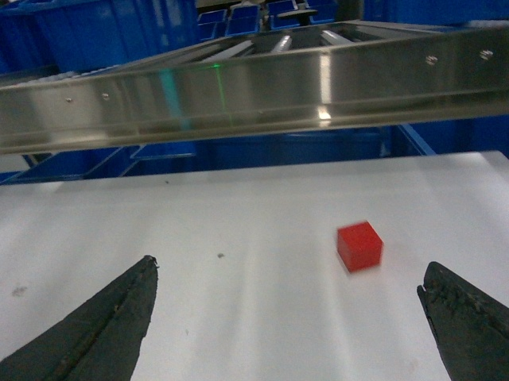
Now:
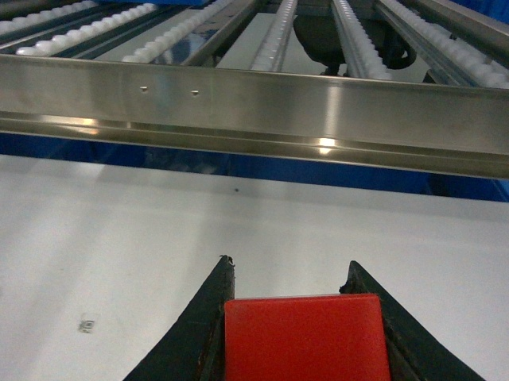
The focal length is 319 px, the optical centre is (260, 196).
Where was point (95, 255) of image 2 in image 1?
[41, 242]
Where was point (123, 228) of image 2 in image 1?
[68, 221]
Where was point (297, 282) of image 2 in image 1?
[202, 240]
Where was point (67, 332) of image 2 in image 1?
[2, 297]
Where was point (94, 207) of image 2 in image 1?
[48, 210]
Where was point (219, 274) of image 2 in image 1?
on the gripper
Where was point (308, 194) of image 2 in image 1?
[228, 177]
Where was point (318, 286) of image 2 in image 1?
[220, 239]
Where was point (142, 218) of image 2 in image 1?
[85, 212]
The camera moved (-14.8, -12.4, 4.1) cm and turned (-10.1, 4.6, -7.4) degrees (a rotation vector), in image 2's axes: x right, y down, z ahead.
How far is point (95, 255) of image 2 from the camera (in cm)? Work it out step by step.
Match in image 1: (41, 242)
Lens distortion: small
With the camera's turn undone = (41, 242) rotated by (10.1, -4.6, 7.4) degrees = (1, 155)
Parallax in y = 155 - 255 = -100 px
Pixels from centre = 155 - 196 = -41 px
Depth = (focal length · move down - pixels from centre · move ahead) / parallax = (319 · (-12.4) - (-41) · 4.1) / (-100) = (-3955.6 - (-168.1)) / (-100) = -3787.5 / (-100) = 37.9 cm
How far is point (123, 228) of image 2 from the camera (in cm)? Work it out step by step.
Match in image 1: (68, 221)
Lens distortion: small
With the camera's turn undone = (68, 221) rotated by (10.1, -4.6, 7.4) degrees = (31, 136)
Parallax in x = 31 - 123 = -92 px
Pixels from centre = 31 - 260 = -229 px
Depth = (focal length · move right - pixels from centre · move ahead) / parallax = (319 · (-14.8) - (-229) · 4.1) / (-92) = (-4721.2 - (-938.9)) / (-92) = -3782.3 / (-92) = 41.1 cm
